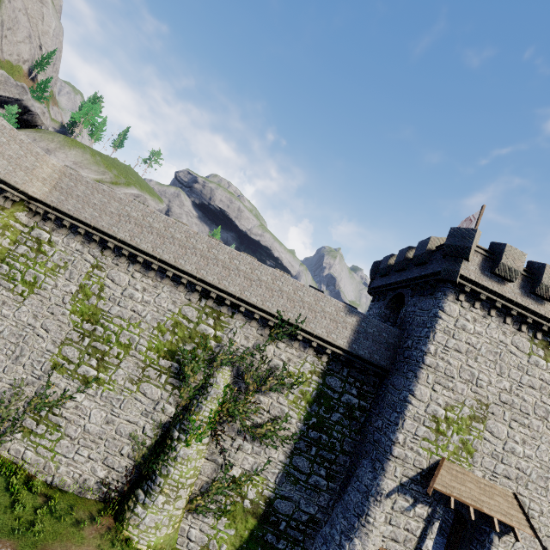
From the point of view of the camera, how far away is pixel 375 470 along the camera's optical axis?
47.0ft

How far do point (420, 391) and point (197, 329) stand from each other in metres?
13.1

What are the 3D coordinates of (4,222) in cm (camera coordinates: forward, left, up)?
(1633, 1605, 314)

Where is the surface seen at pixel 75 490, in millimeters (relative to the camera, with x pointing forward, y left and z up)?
(15039, 10927, -11773)

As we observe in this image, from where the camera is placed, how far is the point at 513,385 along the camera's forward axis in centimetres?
1527

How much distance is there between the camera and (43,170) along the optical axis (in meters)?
16.6

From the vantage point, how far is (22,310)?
1616 centimetres

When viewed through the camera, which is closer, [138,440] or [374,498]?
[374,498]

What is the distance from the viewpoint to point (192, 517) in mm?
15383

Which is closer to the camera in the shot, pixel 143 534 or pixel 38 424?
pixel 143 534

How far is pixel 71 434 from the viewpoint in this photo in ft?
50.6

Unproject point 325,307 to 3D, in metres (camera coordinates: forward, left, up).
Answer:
(17.44, -3.19, -2.04)

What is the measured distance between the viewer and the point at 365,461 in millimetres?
15117

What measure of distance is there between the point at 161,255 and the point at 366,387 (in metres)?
15.2

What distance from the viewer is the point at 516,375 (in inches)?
605

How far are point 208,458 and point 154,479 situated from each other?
2.89m

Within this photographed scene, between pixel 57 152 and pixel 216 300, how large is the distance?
51967mm

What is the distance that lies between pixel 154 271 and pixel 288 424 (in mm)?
12491

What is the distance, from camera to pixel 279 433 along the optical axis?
1650cm

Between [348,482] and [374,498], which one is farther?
[348,482]

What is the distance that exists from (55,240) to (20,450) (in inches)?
470
